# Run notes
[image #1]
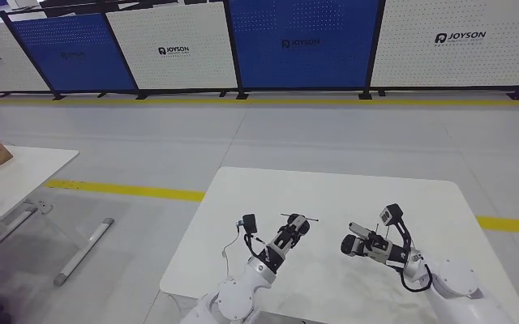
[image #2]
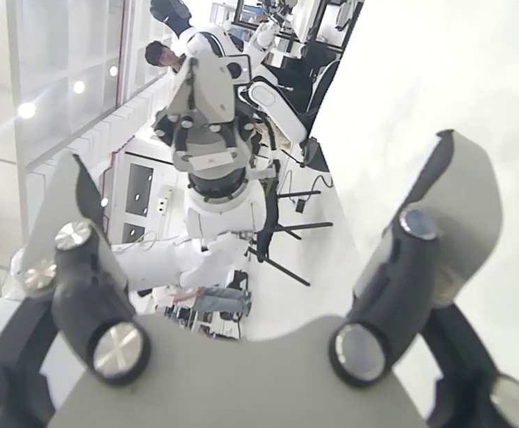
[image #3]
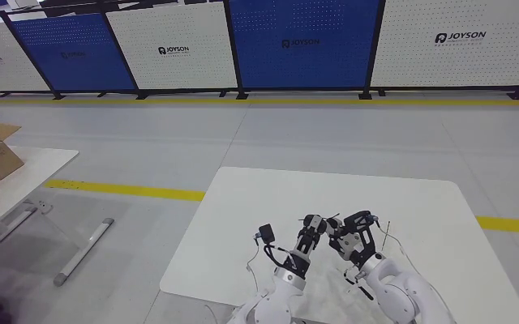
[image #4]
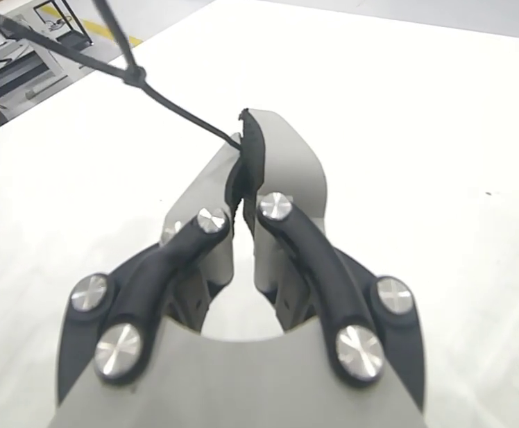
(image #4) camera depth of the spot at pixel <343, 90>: 0.3 metres
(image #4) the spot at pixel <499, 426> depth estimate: 0.2 metres
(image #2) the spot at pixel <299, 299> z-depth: 2.7 metres
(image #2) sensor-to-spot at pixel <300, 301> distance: 2.7 metres
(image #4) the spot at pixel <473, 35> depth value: 0.3 metres
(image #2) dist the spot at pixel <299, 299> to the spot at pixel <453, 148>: 2.7 metres
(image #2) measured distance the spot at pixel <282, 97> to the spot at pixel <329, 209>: 0.9 metres
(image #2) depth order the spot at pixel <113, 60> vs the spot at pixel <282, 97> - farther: the spot at pixel <113, 60>
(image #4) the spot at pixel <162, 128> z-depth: 0.4 metres
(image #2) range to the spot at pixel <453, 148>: 0.1 metres
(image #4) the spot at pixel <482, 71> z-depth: 0.3 metres
